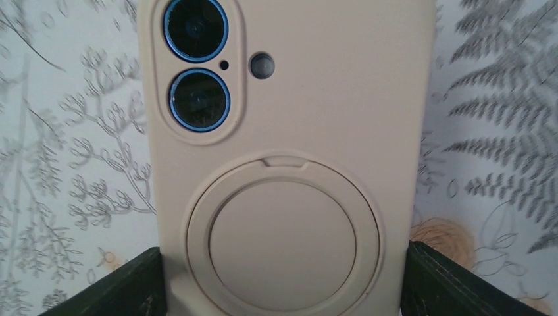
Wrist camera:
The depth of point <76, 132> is 15.3 centimeters.
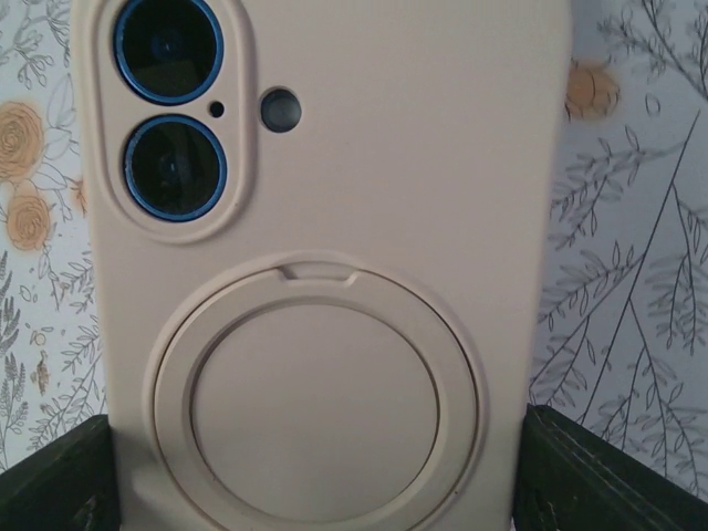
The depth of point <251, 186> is 7.7 centimeters.
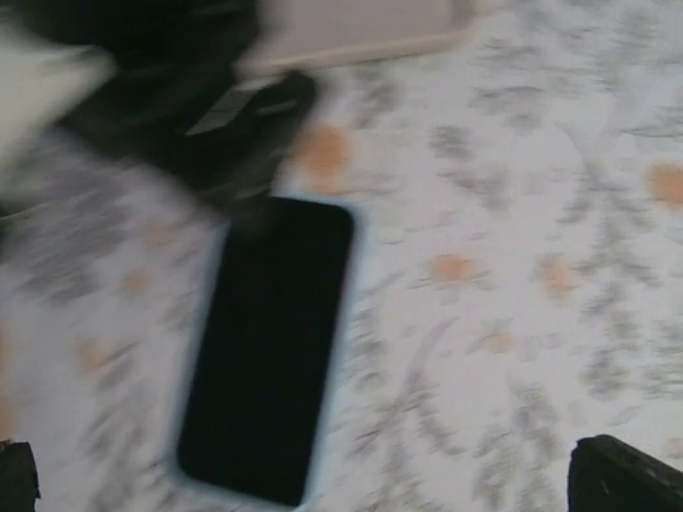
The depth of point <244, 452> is 27.1 centimeters.
